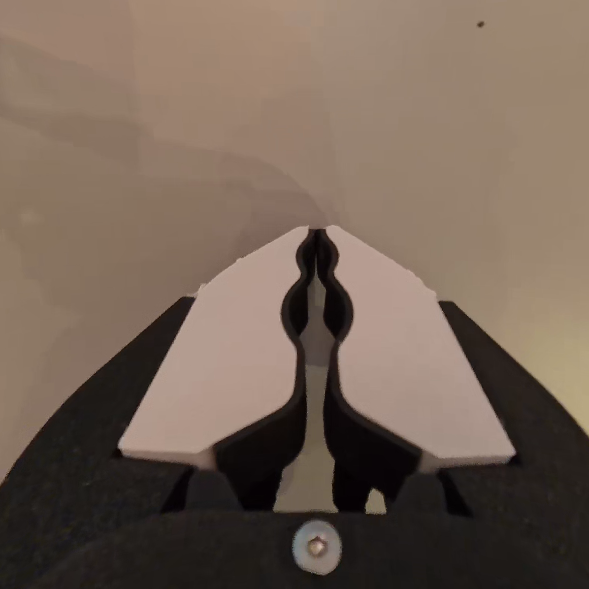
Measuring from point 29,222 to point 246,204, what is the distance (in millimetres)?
81

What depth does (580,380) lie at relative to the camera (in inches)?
5.82

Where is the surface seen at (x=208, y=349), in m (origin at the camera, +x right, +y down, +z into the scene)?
(-0.017, 0.010, 0.083)

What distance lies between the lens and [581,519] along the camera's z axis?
0.057m

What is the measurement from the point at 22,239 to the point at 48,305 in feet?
0.086

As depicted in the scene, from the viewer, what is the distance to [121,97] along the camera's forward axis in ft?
0.462

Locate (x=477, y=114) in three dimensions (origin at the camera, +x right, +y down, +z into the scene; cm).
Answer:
(6.2, -6.1, 13.0)

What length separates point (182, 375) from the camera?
7.8 centimetres

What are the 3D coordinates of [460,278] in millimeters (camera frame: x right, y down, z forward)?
(60, -6, 144)

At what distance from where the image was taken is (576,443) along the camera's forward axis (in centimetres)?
6.5

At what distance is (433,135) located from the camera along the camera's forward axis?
13.3 centimetres

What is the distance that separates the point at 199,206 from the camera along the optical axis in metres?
0.147

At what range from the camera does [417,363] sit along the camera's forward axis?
0.079 metres

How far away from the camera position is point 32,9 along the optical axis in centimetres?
13.6

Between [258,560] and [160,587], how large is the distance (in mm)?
11
